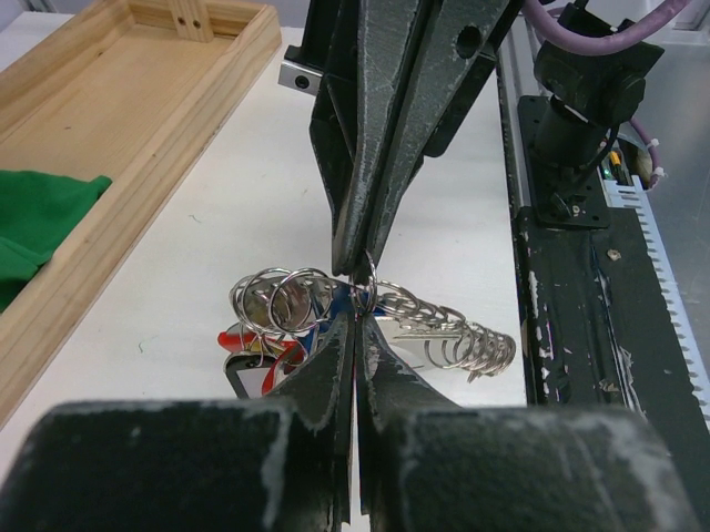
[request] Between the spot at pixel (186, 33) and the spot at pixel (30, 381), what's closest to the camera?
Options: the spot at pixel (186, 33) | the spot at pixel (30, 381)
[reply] the spot at pixel (30, 381)
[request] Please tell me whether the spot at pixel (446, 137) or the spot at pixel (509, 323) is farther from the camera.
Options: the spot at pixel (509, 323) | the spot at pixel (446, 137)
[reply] the spot at pixel (509, 323)
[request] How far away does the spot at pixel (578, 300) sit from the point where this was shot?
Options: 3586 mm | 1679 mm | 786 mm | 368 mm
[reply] 368 mm
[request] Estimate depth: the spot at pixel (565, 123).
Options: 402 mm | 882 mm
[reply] 402 mm
